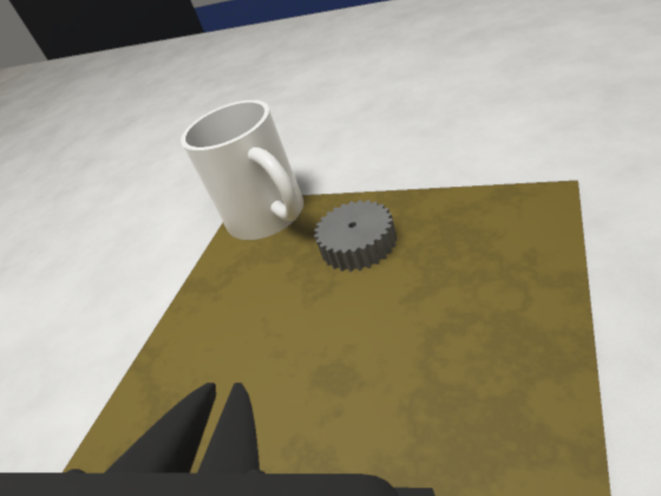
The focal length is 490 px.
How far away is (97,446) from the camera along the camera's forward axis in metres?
0.266

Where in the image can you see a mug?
(240, 170)

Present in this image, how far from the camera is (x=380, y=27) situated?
0.642 m

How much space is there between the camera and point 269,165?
310mm

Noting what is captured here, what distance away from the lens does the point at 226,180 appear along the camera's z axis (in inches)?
13.19

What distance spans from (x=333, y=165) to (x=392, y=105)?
0.101 m

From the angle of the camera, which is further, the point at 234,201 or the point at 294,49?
the point at 294,49

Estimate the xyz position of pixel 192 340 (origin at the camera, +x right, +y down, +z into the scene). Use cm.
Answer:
(-8.7, 5.9, 30.8)

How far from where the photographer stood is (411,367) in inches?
9.91

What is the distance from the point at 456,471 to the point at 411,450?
0.021 m

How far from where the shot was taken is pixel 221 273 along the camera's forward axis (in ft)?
1.150

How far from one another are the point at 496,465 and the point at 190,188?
1.168 feet

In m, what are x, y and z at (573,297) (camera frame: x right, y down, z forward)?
(0.125, 0.025, 0.258)

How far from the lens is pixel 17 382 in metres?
0.324

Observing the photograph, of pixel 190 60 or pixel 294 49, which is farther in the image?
pixel 190 60

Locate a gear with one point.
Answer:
[355,235]

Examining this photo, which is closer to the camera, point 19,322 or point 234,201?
point 234,201

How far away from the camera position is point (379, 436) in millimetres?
229

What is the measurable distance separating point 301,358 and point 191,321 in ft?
0.294
